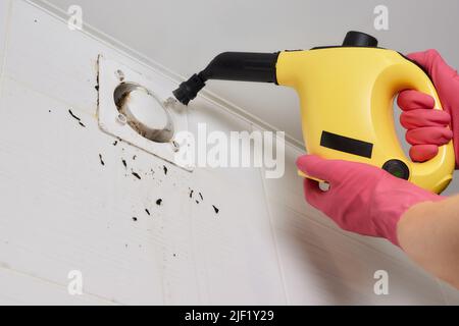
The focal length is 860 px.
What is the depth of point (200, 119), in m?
1.137
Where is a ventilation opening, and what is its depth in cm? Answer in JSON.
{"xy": [143, 112], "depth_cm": 104.2}
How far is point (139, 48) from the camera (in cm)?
113.8
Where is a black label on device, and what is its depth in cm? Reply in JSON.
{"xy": [346, 145], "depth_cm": 101.2}
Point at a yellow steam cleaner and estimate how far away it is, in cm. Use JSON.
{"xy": [341, 101], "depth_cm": 101.4}
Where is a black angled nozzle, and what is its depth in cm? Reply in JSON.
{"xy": [231, 71], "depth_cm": 109.7}
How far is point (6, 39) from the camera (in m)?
0.976
